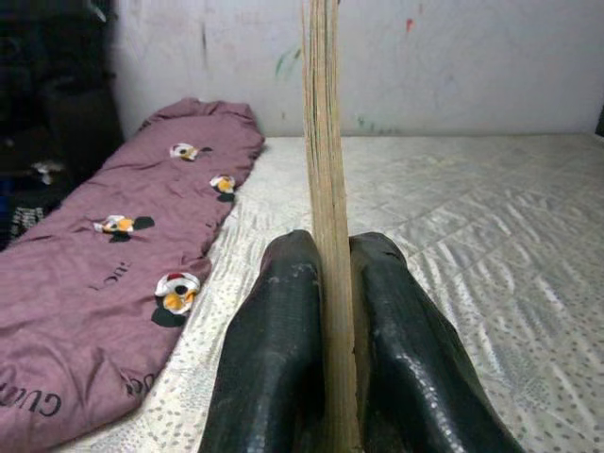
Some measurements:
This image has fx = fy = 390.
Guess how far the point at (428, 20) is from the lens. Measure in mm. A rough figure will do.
1289
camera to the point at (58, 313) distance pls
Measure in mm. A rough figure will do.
648
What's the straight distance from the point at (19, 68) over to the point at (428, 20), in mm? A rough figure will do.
1265
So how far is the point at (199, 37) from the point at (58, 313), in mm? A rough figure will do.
1106
